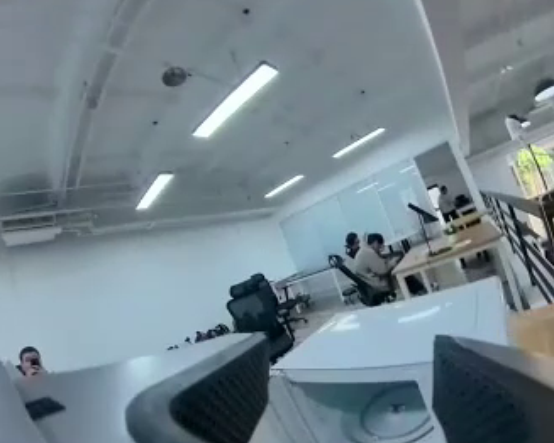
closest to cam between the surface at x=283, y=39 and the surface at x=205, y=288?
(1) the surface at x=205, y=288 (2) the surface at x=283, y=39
(2)
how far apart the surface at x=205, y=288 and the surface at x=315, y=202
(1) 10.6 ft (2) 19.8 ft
(1)
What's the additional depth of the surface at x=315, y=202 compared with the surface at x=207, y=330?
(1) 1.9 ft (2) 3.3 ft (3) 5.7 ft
(2)
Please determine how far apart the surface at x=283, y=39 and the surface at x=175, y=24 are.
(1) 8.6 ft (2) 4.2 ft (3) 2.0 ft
(2)
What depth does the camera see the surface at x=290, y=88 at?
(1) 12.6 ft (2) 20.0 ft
(1)
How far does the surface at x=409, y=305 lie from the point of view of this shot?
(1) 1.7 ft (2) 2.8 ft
(1)
